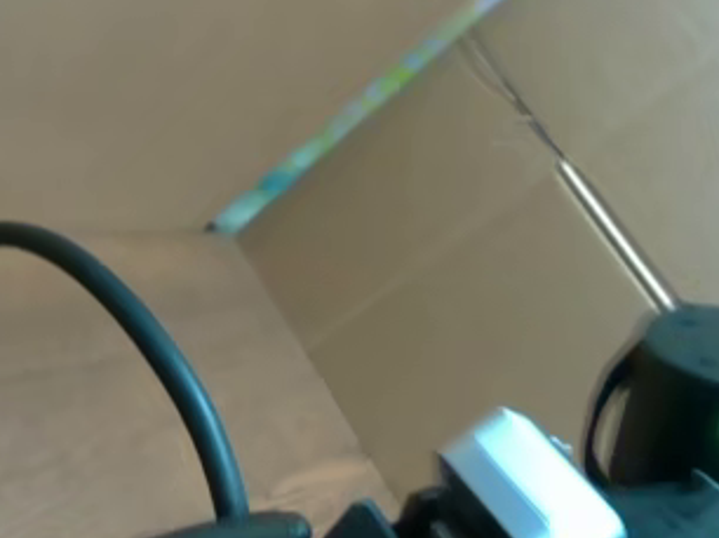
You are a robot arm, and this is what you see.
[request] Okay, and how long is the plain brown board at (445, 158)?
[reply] 0.426 meters
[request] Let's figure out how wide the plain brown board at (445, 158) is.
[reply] 0.199 meters
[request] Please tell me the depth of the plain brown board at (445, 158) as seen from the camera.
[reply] 1.008 meters
